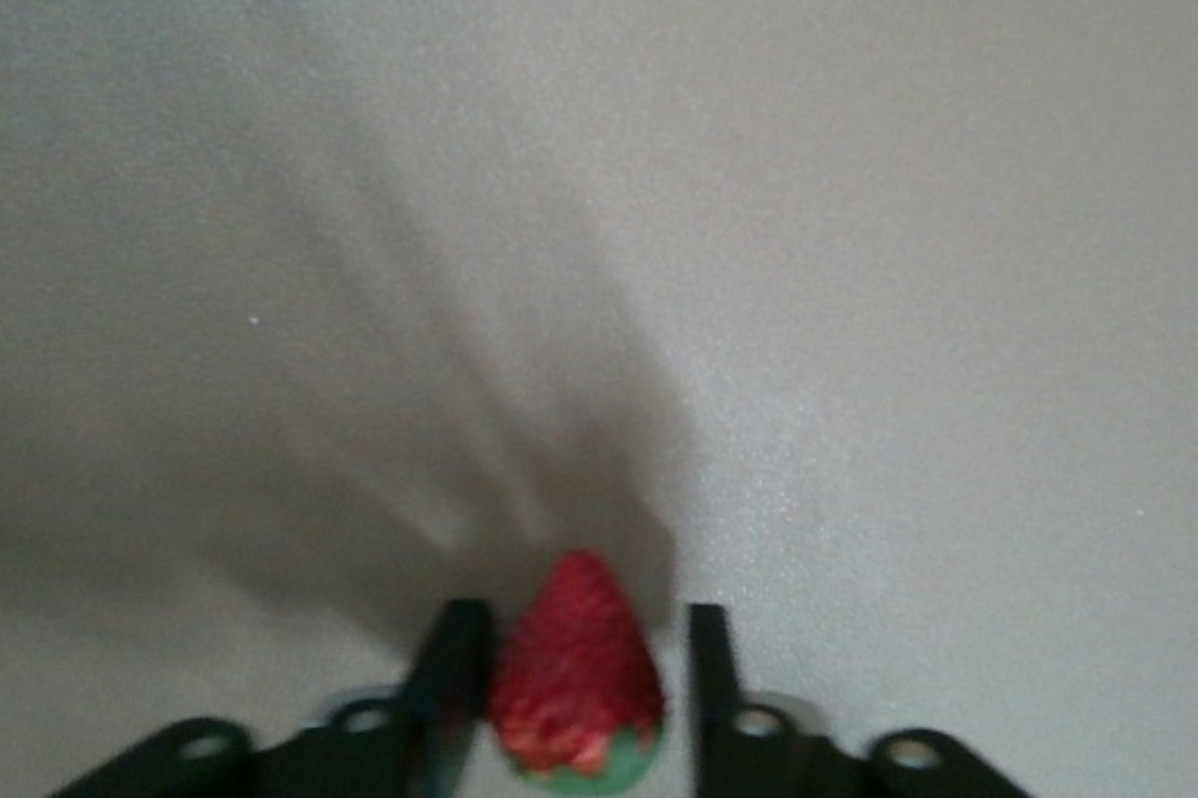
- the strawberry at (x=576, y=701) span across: 2.6 cm
